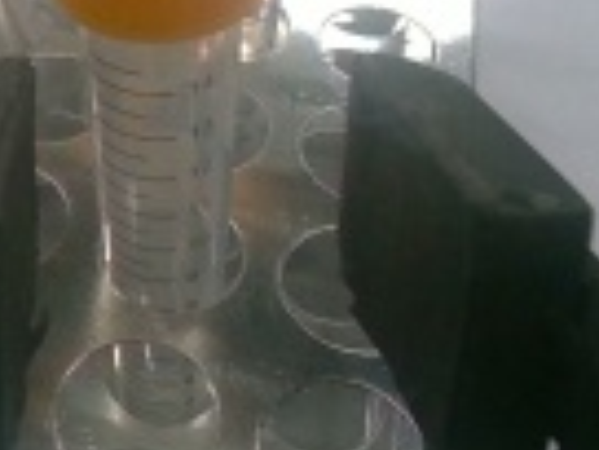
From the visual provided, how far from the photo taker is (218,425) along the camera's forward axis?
0.112 metres

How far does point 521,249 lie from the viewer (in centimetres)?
7.8

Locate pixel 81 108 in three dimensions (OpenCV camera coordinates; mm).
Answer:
(-32, -17, 138)

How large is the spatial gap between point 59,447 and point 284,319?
0.031m

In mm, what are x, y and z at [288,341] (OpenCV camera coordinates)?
(-2, 14, 119)

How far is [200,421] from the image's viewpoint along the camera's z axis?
0.111m

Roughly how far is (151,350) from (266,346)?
1.4 cm

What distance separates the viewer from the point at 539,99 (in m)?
0.266

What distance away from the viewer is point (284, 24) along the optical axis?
0.155m

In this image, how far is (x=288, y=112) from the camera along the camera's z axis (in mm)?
143

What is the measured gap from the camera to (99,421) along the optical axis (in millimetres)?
109

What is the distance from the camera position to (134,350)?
0.377 feet

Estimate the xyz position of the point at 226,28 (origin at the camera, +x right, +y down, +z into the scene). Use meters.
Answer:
(-0.007, -0.018, 0.087)

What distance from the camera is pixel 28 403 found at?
10.9cm
